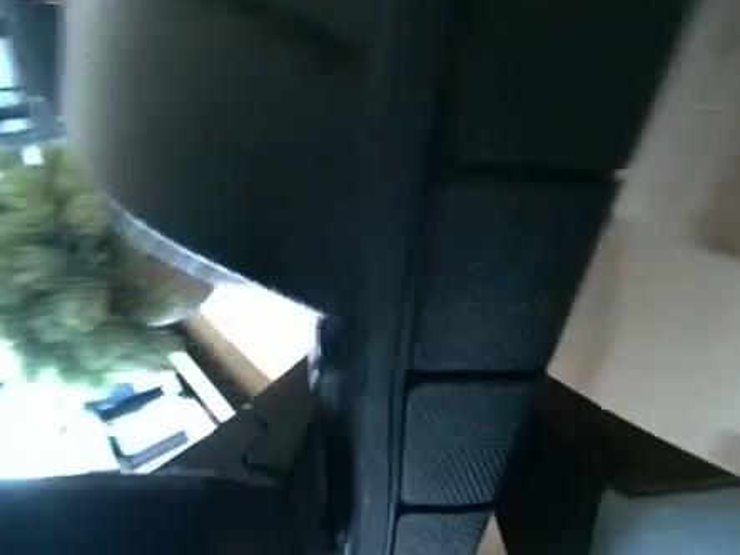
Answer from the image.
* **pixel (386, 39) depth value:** 1.7 inches
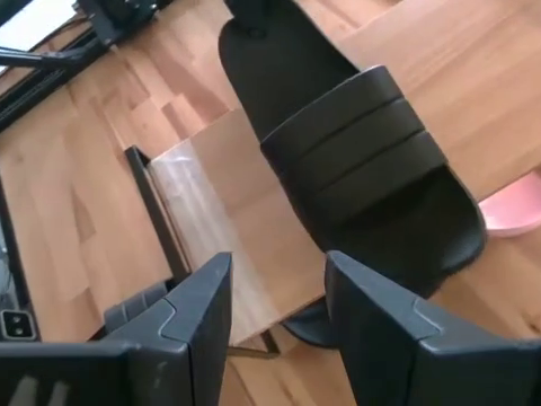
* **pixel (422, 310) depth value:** 2.8 inches
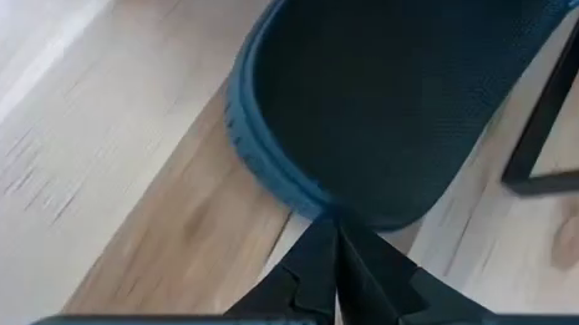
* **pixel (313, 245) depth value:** 3.3 inches
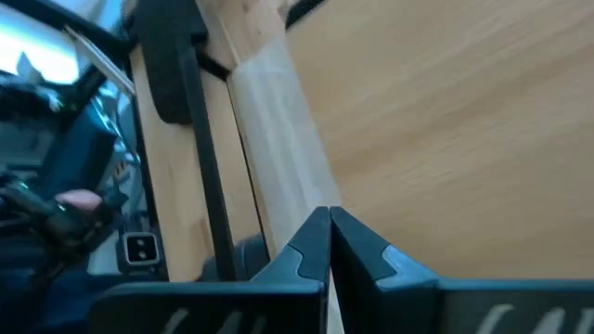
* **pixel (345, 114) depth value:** 6.0 inches
